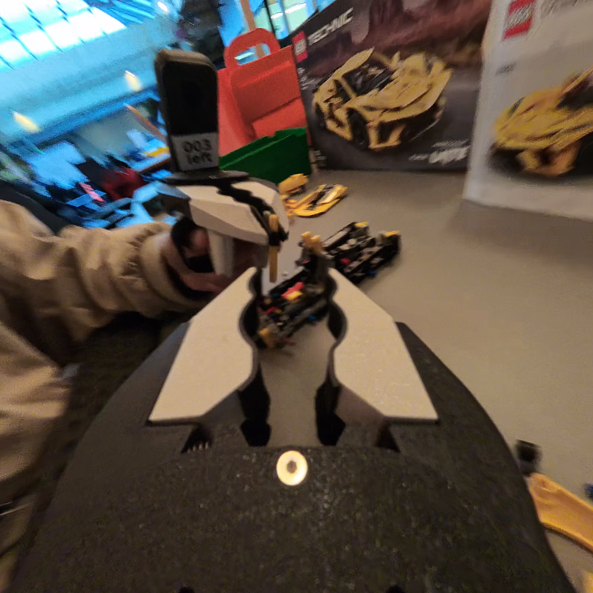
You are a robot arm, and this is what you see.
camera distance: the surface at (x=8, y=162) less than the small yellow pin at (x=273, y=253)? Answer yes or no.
No
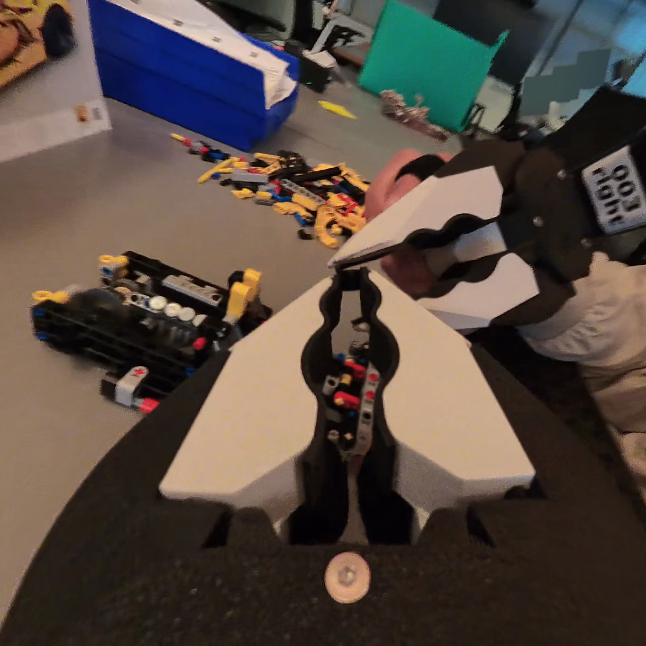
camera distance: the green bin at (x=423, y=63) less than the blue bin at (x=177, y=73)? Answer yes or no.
No
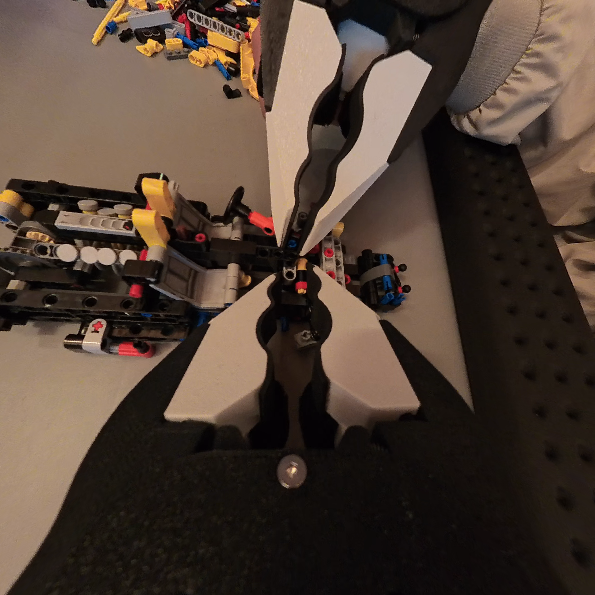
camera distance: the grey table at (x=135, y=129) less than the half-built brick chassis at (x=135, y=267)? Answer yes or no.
No
